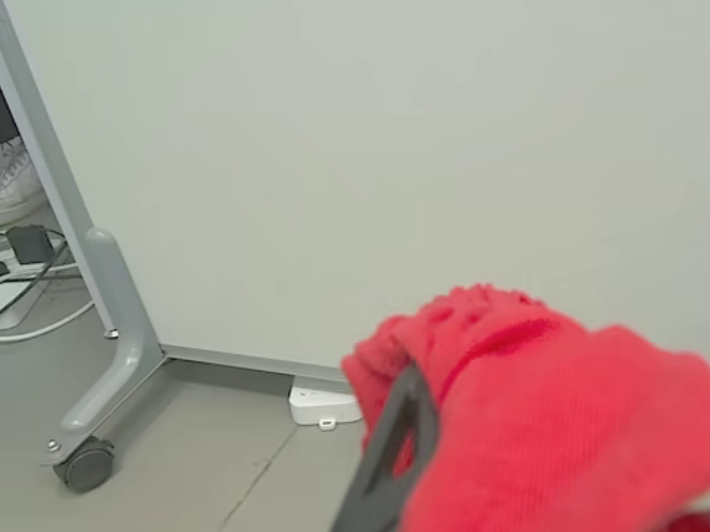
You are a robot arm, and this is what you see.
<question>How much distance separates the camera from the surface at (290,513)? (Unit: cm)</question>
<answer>75.8 cm from the camera.</answer>
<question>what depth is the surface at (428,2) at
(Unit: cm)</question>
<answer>Maybe 57.4 cm.</answer>
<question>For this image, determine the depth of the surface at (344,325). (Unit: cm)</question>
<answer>It's 78.8 cm away.</answer>
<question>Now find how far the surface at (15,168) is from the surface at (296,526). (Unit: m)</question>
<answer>Straight line: 1.149 m.</answer>
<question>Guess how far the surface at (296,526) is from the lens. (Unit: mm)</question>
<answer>The depth is 742 mm.</answer>
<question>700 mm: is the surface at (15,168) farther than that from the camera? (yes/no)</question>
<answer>yes</answer>
